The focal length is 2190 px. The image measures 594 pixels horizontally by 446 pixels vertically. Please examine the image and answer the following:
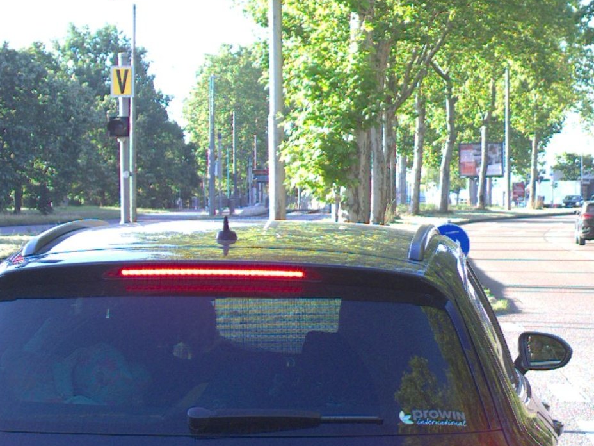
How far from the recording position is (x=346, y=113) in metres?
40.7

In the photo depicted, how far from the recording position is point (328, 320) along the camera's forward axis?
16.5ft

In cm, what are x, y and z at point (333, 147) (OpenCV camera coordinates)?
(69, -140, 4103)

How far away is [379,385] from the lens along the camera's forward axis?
4920 millimetres

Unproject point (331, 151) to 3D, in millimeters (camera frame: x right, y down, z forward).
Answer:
(641, -1304, 40541)

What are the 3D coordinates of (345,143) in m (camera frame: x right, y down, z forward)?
(0.89, -1.45, 40.68)

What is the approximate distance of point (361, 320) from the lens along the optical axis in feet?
16.4

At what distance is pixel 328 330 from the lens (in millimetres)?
4708

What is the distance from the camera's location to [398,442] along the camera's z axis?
4.78 m

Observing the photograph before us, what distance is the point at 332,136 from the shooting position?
40.9 m

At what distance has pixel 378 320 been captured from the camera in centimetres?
497

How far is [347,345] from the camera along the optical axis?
4935mm
